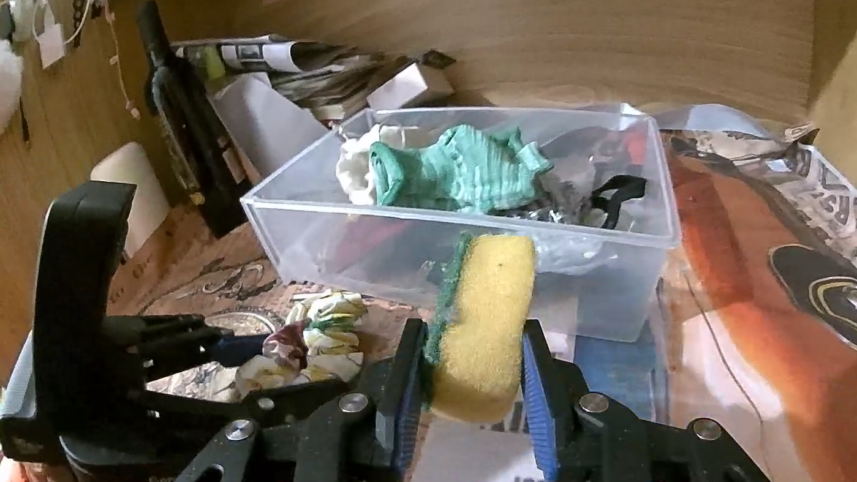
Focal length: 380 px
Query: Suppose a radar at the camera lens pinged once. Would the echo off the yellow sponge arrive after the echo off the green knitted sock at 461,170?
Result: No.
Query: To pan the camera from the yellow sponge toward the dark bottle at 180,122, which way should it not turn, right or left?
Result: Right.
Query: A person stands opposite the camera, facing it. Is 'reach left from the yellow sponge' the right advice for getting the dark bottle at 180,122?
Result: No.
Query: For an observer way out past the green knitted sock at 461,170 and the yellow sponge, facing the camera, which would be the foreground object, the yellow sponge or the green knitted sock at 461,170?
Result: The green knitted sock.
